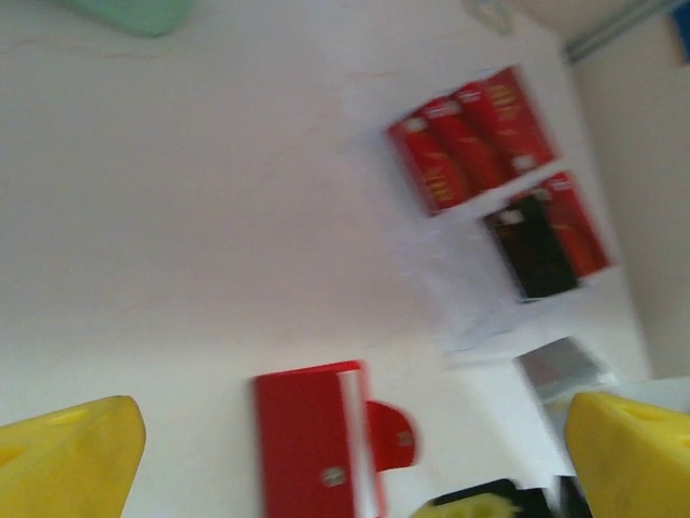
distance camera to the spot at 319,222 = 32.7 cm
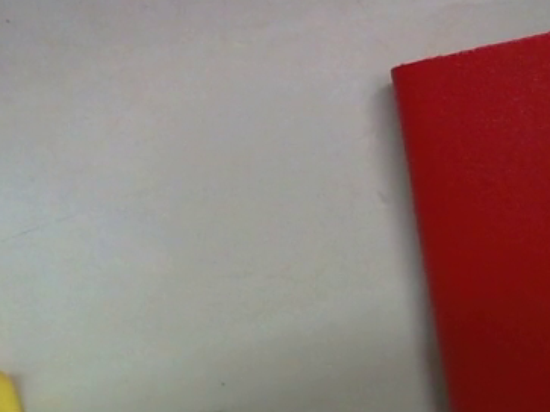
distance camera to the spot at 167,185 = 9.5 cm
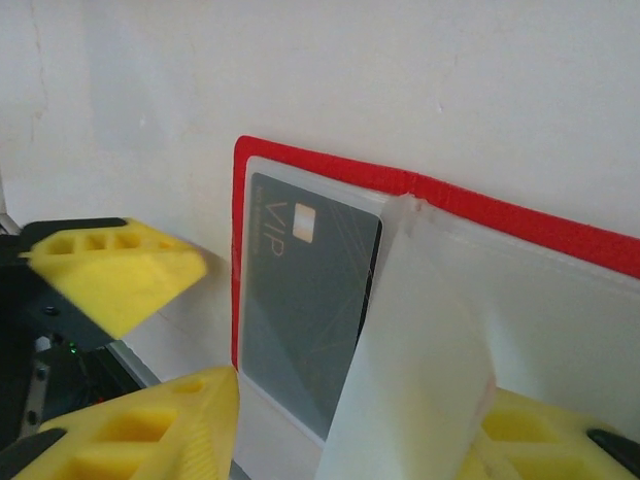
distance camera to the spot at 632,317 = 8.4 cm
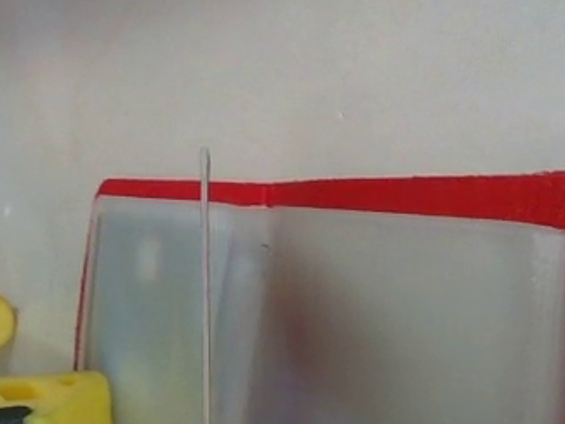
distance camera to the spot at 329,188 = 13.7 cm
